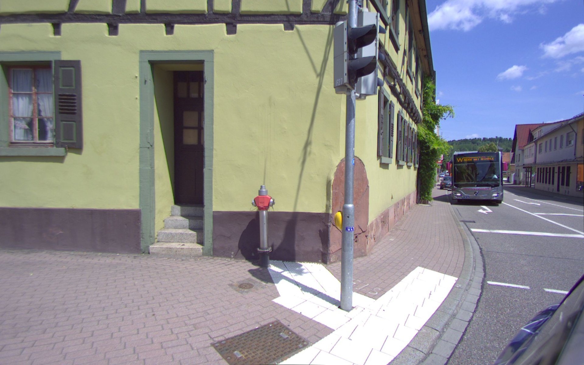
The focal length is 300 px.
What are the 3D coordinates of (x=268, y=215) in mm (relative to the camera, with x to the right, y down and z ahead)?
(-308, 542, 4715)

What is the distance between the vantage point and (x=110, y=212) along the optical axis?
5001 millimetres

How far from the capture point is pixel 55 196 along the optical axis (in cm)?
509

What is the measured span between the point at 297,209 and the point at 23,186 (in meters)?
4.65

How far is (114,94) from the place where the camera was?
16.4 feet

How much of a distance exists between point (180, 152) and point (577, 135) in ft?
119

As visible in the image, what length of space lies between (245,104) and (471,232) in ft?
23.9

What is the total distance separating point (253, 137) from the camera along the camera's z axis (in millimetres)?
4928

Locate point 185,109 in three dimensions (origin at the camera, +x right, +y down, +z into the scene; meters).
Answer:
(-2.04, -1.34, 6.03)

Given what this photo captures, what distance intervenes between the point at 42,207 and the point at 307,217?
4.42 metres

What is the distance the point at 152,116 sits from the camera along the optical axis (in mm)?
5045

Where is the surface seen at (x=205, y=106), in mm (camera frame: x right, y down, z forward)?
(-1347, -1147, 4933)

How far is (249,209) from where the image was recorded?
4959mm

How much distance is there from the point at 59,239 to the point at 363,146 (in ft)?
17.6

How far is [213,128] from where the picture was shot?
16.1 ft

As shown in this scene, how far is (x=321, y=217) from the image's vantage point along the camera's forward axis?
15.4ft

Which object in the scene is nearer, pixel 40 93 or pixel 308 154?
pixel 308 154

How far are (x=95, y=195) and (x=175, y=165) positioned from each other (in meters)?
1.49

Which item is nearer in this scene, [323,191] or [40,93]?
[323,191]

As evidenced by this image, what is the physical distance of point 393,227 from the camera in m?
8.21
